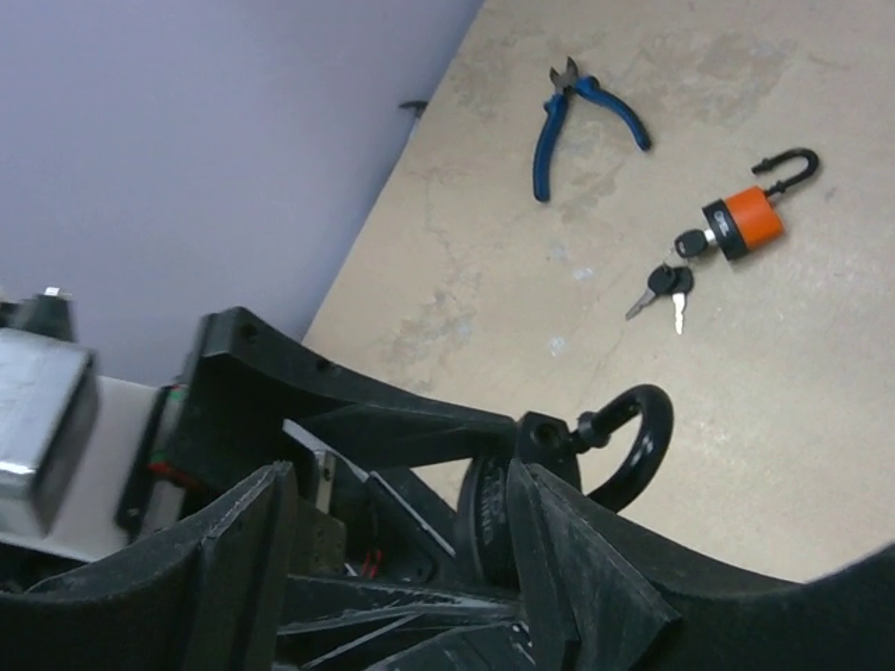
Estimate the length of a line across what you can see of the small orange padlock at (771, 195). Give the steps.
Actual size ≈ 9.5 cm
Edge pixels: (713, 245), (817, 158)
Size in the image = √((817 - 713)² + (245 - 158)²) = 136 px
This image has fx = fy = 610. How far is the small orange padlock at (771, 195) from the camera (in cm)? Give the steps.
Depth = focal length · actual size / size in the image = 610 · 9.5 / 136 = 42.6 cm
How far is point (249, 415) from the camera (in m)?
0.22
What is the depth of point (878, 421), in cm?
38.0
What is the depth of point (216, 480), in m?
0.20
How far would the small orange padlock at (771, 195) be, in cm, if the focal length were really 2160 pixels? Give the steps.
Depth = focal length · actual size / size in the image = 2160 · 9.5 / 136 = 150.9 cm
